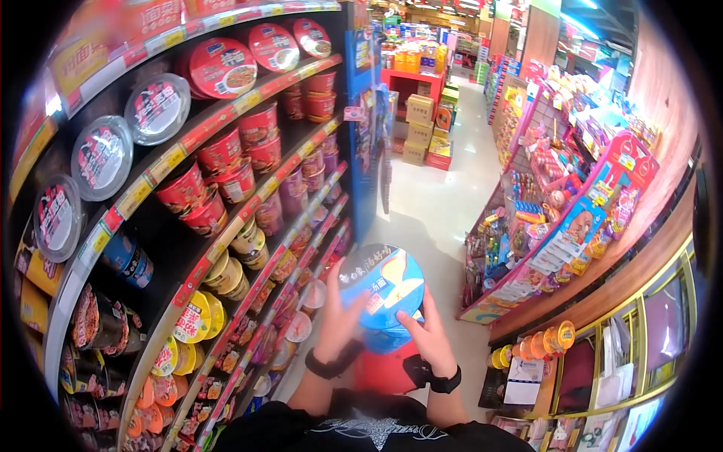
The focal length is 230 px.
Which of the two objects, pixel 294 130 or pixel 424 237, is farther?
pixel 424 237

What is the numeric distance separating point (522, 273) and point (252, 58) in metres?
1.199

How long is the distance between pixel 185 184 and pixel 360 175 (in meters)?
0.972

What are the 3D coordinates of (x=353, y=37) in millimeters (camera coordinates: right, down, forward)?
(-22, -696, 672)

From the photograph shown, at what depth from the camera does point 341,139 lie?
101.7cm

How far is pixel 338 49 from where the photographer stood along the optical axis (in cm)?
70.5

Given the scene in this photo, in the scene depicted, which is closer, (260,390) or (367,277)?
(367,277)

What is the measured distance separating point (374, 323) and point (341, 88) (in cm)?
85.4

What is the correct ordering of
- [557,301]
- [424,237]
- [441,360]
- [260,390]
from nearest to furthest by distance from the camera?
[441,360] → [557,301] → [260,390] → [424,237]

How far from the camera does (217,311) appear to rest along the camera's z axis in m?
0.537

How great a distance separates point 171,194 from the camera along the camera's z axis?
1.178 ft

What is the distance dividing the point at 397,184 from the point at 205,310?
1.967 m

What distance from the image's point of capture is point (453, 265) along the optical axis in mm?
1546

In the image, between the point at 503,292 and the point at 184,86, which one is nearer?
the point at 184,86

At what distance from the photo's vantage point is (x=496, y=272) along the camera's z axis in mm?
1036

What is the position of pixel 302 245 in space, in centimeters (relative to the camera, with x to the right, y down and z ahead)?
(-26.8, 11.5, 105.9)

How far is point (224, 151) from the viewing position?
460 millimetres

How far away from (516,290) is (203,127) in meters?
1.241

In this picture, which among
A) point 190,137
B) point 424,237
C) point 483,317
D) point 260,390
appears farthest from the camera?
point 424,237

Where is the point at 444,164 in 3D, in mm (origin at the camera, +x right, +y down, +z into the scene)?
(935, -622, 2371)

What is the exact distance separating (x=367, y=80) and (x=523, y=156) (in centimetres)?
97.9

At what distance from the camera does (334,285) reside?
1.111 ft

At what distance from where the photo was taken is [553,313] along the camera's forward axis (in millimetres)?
774
